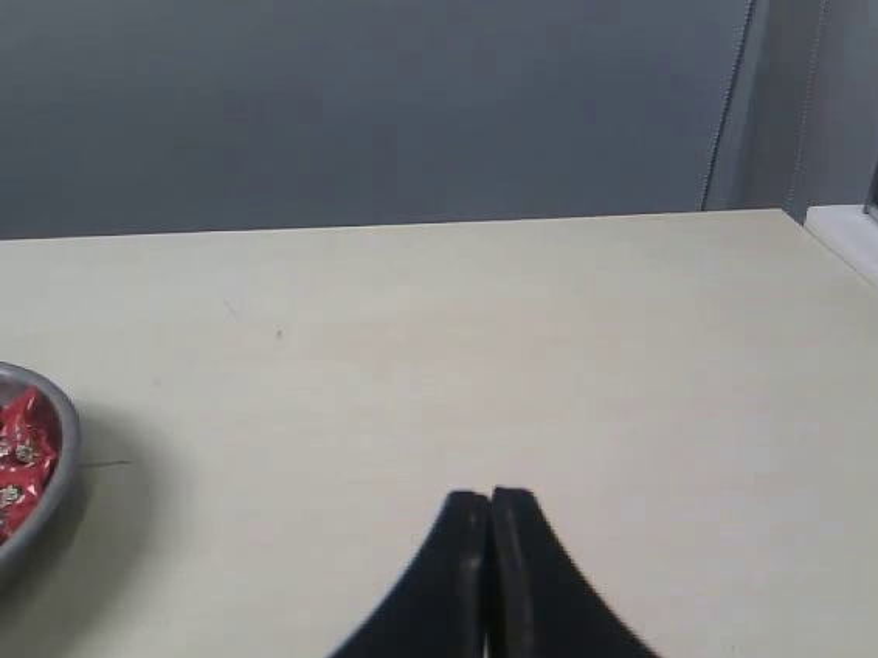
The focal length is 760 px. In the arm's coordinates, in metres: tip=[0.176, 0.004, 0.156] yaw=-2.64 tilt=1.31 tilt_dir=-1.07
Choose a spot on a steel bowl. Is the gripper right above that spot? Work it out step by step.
Steel bowl: pixel (42, 512)
Where the gripper would land: below the picture
Offset right in the picture: about -0.191 m
Offset up in the picture: about 0.149 m
Picture right, in the arm's axes = (cos(yaw), sin(yaw)) = (cos(-2.64), sin(-2.64)) = (-0.877, -0.481)
Picture up, in the arm's axes = (-sin(yaw), cos(yaw)) = (0.481, -0.877)
Move = offset right * picture right + offset up * picture up = -0.191 * (-0.877, -0.481) + 0.149 * (0.481, -0.877) = (0.239, -0.039) m
Target = tip + move = (0.176, 0.004) + (0.239, -0.039) = (0.415, -0.035) m
Length of the move = sqrt(0.239^2 + (-0.039)^2) = 0.242 m
Lined up (within 0.02 m)? 0.242 >= 0.02, so no
